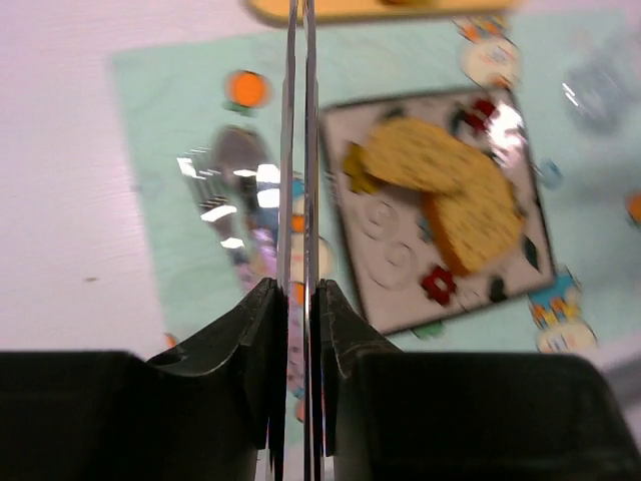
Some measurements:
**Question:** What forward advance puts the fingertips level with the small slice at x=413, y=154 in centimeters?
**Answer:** About 19.0 centimeters.

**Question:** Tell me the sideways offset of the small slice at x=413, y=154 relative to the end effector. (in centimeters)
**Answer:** 8.9 centimeters to the right.

